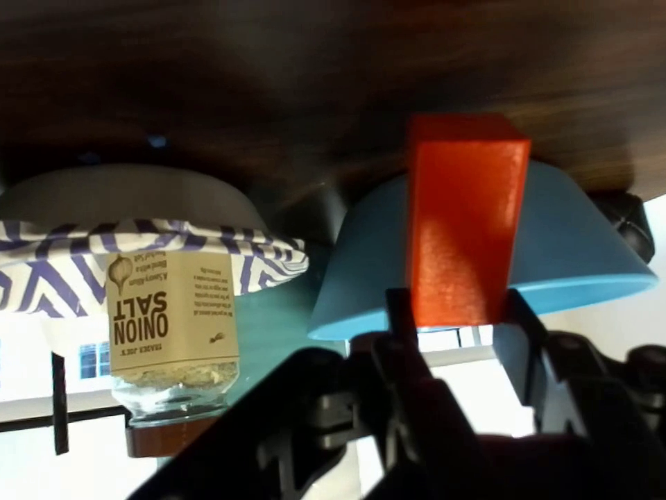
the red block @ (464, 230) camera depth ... 14.8 cm.
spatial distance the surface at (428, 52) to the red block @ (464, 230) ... 5.2 cm.
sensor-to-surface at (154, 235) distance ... 16.0 cm.
